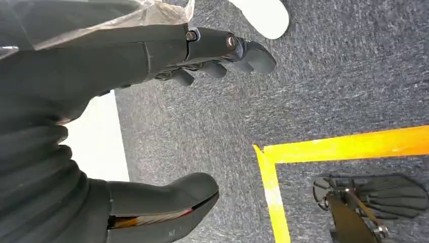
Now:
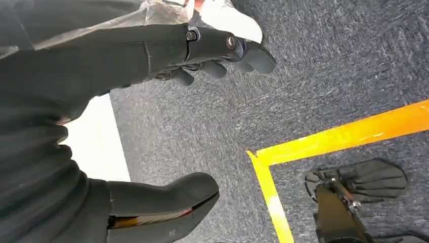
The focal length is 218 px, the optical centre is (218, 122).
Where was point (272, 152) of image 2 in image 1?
[281, 150]
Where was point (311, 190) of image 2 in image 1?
[320, 196]
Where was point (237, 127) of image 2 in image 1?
[246, 119]
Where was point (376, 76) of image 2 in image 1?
[415, 85]
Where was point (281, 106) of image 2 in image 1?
[298, 103]
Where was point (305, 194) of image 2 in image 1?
[310, 198]
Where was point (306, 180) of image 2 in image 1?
[315, 185]
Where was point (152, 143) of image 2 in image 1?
[151, 122]
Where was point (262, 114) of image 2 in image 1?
[276, 109]
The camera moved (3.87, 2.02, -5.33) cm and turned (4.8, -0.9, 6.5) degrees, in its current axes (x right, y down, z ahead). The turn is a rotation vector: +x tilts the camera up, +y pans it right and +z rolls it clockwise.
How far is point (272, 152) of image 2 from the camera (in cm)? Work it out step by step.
In image 1: (281, 150)
Lens distortion: small
Corrected for the turn = (281, 150) rotated by (-4.8, 0.9, -6.5) degrees = (289, 161)
Disparity in x = 289 - 272 = 17 px
Pixels from centre = 289 - 218 = 71 px
Depth = (focal length * move right - pixels from centre * move ahead) / disparity = (218 * 3.87 - 71 * (-5.33)) / 17 = (843.66 - (-378.43)) / 17 = 1222.09 / 17 = 71.9 cm
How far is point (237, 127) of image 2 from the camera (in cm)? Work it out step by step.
In image 1: (246, 119)
Lens distortion: small
Corrected for the turn = (246, 119) rotated by (-4.8, 0.9, -6.5) degrees = (250, 134)
Disparity in x = 250 - 237 = 13 px
Pixels from centre = 250 - 218 = 32 px
Depth = (focal length * move right - pixels from centre * move ahead) / disparity = (218 * 3.87 - 32 * (-5.33)) / 13 = (843.66 - (-170.56)) / 13 = 1014.22 / 13 = 78.0 cm
